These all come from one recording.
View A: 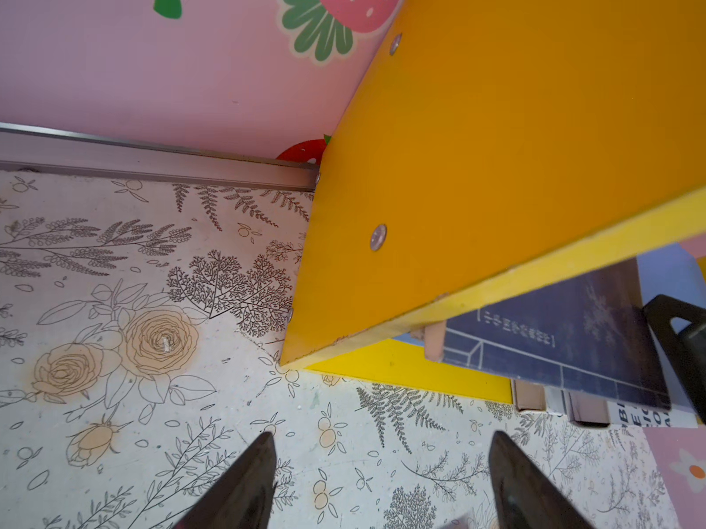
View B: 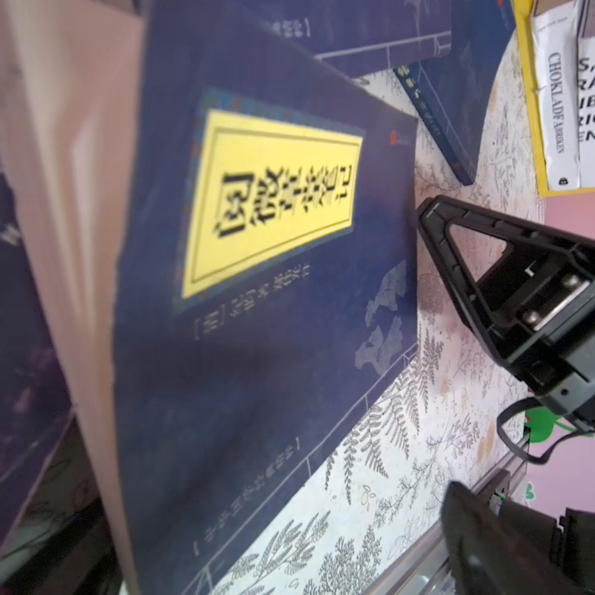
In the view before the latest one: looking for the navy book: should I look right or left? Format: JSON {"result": "right"}
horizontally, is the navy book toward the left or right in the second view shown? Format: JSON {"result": "right"}
